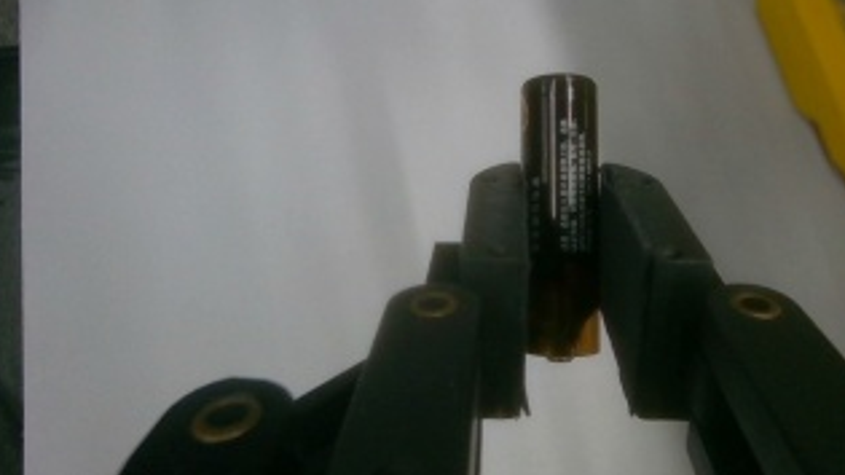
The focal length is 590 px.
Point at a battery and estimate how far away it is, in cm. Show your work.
Location: (559, 202)
Edge pixels: (560, 76), (560, 358)
Size in the image = 358 - 76 = 282 px
Actual size ≈ 4.4 cm
Distance = focal length · actual size / size in the image = 590 · 4.4 / 282 = 9.2 cm
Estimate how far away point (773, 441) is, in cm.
5.1
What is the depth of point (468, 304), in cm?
6.8
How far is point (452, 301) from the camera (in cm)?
6.9
